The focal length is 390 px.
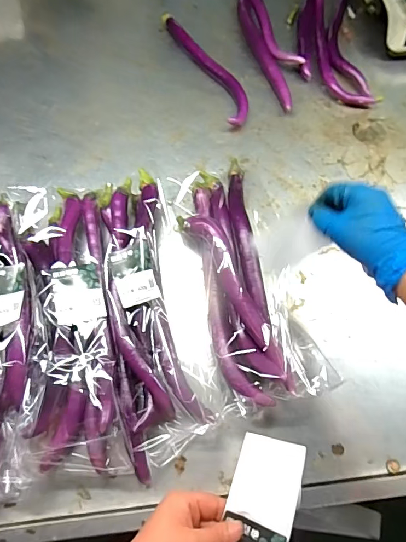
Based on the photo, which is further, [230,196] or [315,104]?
[315,104]

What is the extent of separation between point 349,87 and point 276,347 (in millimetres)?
539

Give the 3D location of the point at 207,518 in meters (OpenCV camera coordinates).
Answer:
(0.004, 0.224, 0.355)

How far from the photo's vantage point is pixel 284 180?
2.135 feet

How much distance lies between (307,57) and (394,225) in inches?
20.73

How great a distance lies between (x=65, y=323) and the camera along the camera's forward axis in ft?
1.615

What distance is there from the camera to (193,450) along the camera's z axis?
49.8cm

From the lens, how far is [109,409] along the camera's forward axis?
0.471 meters

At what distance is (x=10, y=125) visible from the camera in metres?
0.691

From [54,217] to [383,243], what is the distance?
47.0cm

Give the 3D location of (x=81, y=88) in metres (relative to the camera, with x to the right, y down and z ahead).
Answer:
(-0.231, -0.347, 0.745)

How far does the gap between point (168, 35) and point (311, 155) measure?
39.8 cm

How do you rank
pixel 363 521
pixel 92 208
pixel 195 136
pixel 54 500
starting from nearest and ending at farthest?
pixel 54 500
pixel 92 208
pixel 195 136
pixel 363 521

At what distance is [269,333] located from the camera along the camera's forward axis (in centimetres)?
48.7

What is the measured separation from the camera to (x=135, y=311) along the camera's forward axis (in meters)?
0.516

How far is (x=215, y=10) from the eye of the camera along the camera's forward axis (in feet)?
2.693

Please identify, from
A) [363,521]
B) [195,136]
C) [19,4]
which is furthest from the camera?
[363,521]

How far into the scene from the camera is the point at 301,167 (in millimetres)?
665

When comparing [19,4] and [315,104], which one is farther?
[19,4]

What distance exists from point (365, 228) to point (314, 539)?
1174 millimetres

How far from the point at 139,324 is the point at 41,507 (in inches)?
9.61

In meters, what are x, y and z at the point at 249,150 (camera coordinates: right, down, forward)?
(0.080, -0.208, 0.680)

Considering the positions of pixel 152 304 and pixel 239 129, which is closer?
pixel 152 304
